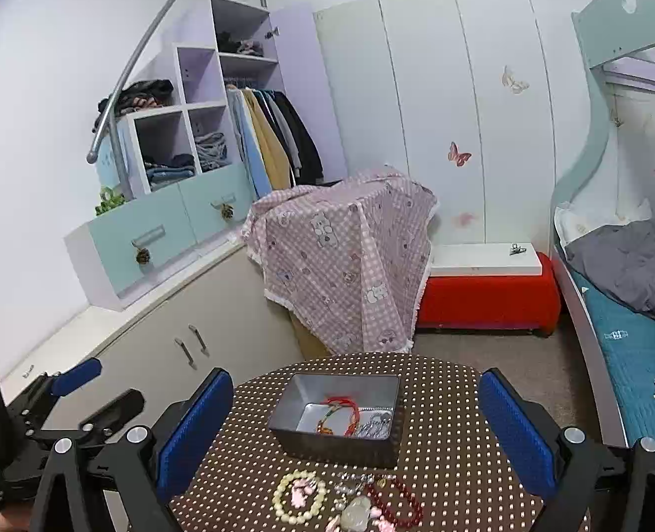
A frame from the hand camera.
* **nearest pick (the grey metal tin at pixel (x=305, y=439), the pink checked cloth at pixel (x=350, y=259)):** The grey metal tin
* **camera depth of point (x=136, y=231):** 82.0 centimetres
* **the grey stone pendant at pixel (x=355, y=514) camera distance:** 23.5 centimetres
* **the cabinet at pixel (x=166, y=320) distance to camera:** 81.6 centimetres
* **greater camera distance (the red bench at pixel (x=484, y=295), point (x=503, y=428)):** The red bench at pixel (x=484, y=295)
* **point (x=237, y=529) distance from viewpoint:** 23.8 centimetres
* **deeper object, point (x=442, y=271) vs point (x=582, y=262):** Point (x=442, y=271)
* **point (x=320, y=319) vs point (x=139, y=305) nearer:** Point (x=139, y=305)
